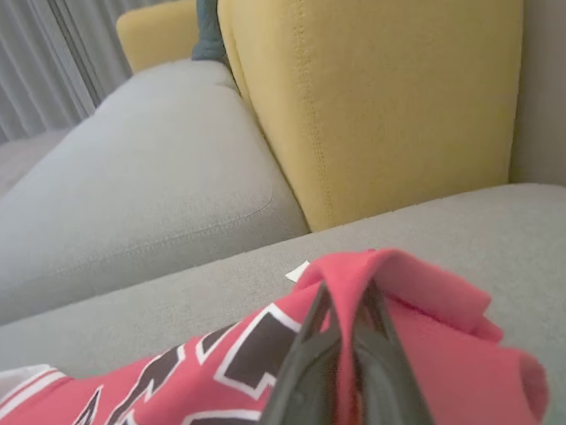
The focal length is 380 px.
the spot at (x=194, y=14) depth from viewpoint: 252.2 centimeters
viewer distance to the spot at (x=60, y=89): 344.5 centimeters
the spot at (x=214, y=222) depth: 55.6 centimeters
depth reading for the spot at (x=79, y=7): 327.9 centimeters
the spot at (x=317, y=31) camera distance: 41.6 centimeters
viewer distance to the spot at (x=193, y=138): 86.3 centimeters
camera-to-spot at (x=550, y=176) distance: 47.3 centimeters
